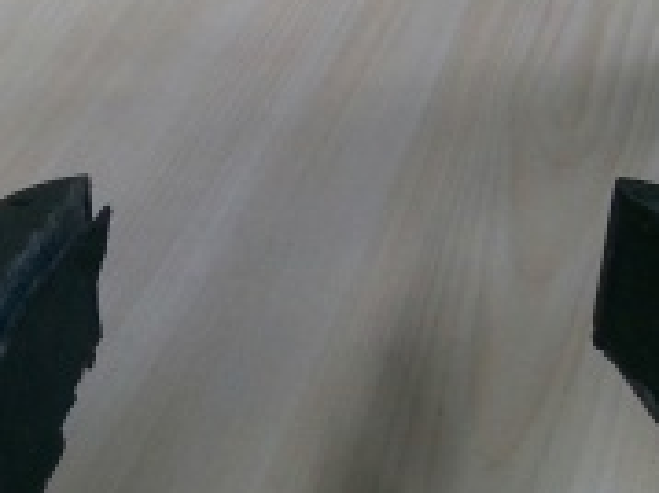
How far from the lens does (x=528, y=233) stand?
18.8cm

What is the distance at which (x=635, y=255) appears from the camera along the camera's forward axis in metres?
0.099

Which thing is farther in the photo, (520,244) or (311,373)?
(520,244)

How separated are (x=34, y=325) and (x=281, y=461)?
84 millimetres

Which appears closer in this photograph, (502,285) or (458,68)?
(502,285)

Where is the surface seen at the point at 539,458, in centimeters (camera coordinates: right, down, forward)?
(3.9, 4.0, 15.7)

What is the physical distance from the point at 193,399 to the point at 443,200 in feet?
0.248

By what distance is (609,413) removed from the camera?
0.163 m

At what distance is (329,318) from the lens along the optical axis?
0.562ft

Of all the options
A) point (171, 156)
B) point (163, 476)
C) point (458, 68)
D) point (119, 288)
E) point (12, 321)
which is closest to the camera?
point (12, 321)

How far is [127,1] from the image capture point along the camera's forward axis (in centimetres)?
22.7

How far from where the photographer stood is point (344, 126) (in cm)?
20.4

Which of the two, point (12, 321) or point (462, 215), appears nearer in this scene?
point (12, 321)

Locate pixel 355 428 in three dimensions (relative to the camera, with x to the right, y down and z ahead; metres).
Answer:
(0.005, 0.035, 0.158)

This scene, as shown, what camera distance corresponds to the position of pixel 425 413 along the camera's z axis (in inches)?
6.32

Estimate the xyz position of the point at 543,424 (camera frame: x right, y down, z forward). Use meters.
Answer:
(0.041, 0.034, 0.161)

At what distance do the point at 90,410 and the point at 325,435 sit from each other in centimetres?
4.6

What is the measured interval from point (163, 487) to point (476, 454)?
5.9cm

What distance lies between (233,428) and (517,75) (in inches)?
4.91

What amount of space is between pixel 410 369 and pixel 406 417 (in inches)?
0.41

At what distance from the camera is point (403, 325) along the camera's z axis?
0.171m

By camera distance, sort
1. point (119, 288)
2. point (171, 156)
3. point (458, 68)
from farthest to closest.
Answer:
1. point (458, 68)
2. point (171, 156)
3. point (119, 288)

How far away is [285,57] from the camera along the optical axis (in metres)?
0.218
